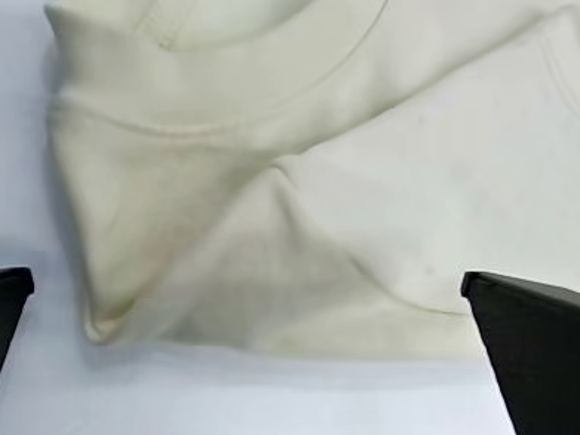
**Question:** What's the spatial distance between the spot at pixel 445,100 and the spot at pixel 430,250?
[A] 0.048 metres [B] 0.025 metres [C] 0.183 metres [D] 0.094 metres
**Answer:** [A]

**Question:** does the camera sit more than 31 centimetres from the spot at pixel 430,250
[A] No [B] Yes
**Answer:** [A]

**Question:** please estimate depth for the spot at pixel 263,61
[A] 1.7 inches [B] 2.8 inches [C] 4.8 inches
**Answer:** [C]

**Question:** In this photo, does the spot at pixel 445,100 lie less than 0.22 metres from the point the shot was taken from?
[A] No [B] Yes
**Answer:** [B]

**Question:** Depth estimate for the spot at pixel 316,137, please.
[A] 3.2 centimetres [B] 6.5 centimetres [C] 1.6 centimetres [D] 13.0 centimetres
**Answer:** [D]

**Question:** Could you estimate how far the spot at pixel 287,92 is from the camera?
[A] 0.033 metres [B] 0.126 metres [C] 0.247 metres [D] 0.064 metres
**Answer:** [B]

